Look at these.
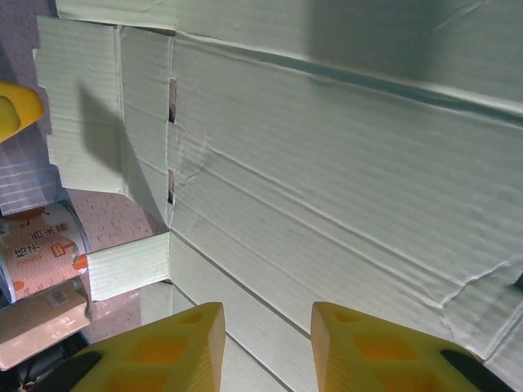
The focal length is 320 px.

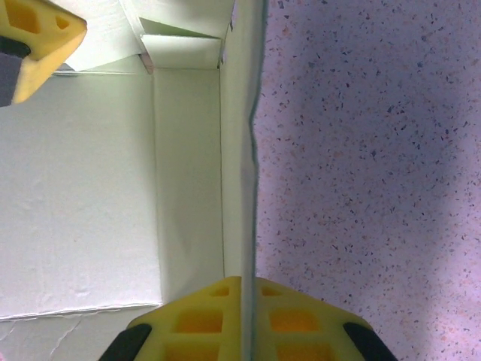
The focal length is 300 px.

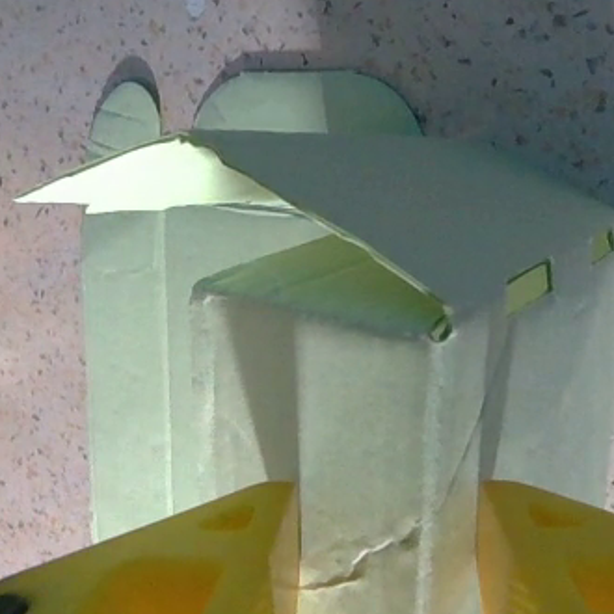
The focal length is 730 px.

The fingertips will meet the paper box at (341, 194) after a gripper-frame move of 1 cm left, 3 cm up and 3 cm forward.
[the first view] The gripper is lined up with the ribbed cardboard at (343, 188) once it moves 2 cm right and 3 cm up.
